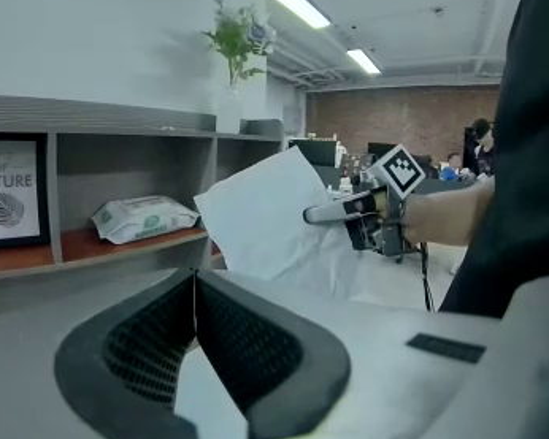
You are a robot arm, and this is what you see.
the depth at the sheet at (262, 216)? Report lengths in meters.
0.384
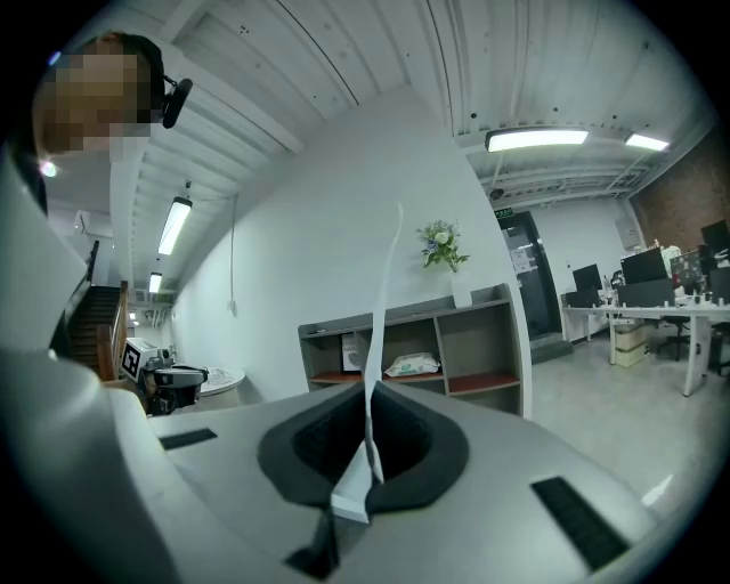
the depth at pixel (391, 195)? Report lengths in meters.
0.785
